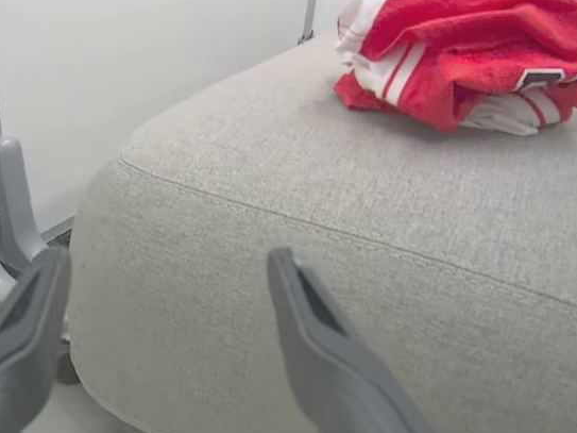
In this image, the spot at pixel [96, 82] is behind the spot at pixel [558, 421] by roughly 44.3 centimetres.
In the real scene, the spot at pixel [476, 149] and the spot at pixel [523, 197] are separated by 5.3 centimetres, point to point.
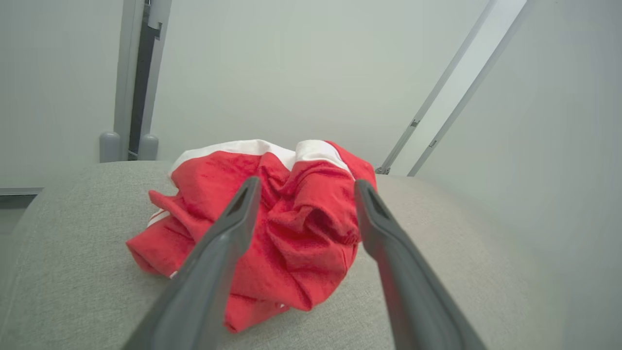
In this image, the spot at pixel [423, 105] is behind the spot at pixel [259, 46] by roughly 47.0 centimetres.
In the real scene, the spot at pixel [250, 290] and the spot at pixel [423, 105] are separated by 111.7 centimetres, point to point.
